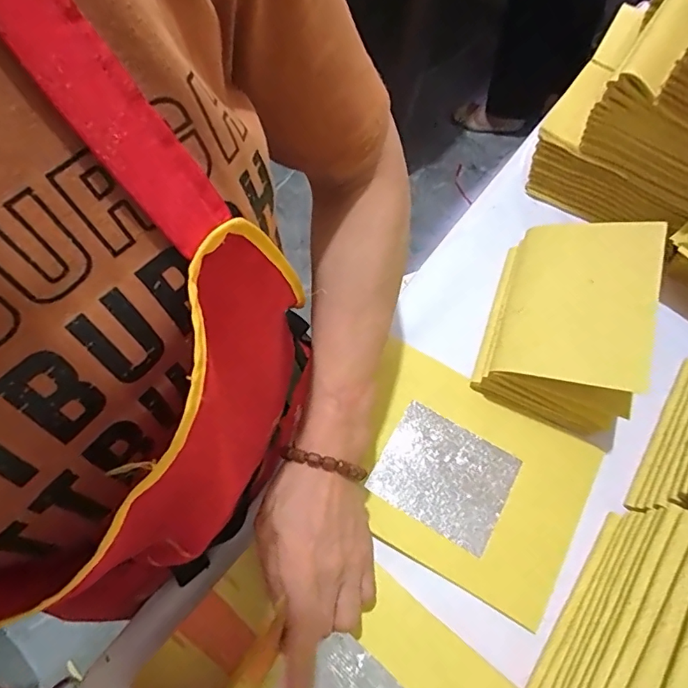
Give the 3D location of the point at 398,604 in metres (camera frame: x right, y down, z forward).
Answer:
(0.038, 0.180, 0.344)

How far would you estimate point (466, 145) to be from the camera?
1.876 m

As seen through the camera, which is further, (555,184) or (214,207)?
(555,184)

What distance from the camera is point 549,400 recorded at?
42.1 centimetres

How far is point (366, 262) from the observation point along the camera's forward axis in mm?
334

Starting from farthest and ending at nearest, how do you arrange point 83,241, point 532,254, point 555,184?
point 555,184, point 532,254, point 83,241

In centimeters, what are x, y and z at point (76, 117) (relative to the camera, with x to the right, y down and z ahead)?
(-7.4, -6.3, 14.2)

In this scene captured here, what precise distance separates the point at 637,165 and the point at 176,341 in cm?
46.6

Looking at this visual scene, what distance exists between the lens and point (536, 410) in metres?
0.441

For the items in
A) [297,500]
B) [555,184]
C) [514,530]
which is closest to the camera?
[297,500]

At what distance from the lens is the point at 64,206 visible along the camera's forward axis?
152 millimetres

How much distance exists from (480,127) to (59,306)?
6.430 feet

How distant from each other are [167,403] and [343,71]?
0.183m

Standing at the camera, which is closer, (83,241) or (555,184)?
(83,241)

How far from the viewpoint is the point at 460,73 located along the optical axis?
1.851 m

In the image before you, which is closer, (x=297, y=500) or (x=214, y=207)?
(x=214, y=207)

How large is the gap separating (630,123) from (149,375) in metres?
0.458

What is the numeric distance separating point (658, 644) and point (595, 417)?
0.172m

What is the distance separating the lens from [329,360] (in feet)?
1.076

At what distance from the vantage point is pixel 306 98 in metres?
0.248

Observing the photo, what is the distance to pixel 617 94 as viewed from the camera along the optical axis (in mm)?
433

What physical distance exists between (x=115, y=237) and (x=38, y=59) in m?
0.051

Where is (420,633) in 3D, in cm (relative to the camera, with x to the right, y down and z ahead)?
(5.2, 19.7, 33.9)
